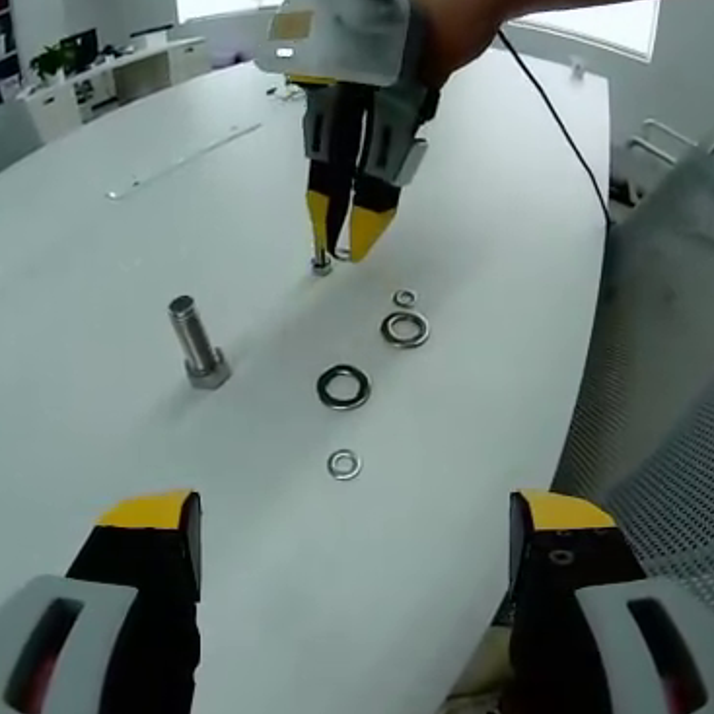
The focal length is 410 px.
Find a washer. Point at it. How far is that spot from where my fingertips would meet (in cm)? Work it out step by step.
Where the fingertips would meet: pixel (354, 512), depth ≈ 11.6 cm
Washer: pixel (353, 372), depth ≈ 27.7 cm
Ahead = object depth - fingertip depth = 27.7 - 11.6 = 16.1 cm
Right of the fingertips ≈ 0.3 cm
Down from the fingertips ≈ -2.3 cm
Straight-line distance = sqrt(ahead^2 + right^2 + down^2) = sqrt(16.1^2 + 0.3^2 + (-2.3)^2) = 16.3 cm
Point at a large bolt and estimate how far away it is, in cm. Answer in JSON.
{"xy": [207, 366], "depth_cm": 26.2}
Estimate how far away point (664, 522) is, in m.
0.142
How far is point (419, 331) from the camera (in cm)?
30.5
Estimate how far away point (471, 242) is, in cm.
38.9
